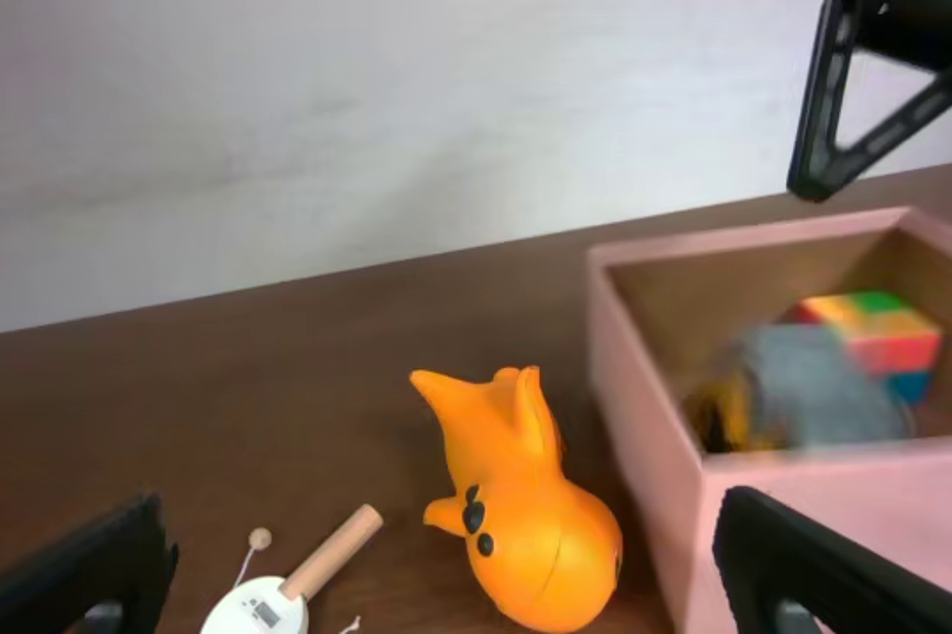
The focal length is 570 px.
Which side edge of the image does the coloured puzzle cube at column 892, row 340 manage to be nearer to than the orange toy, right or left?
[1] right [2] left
1
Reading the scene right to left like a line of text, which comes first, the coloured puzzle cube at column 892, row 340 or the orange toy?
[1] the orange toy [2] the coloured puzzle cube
2
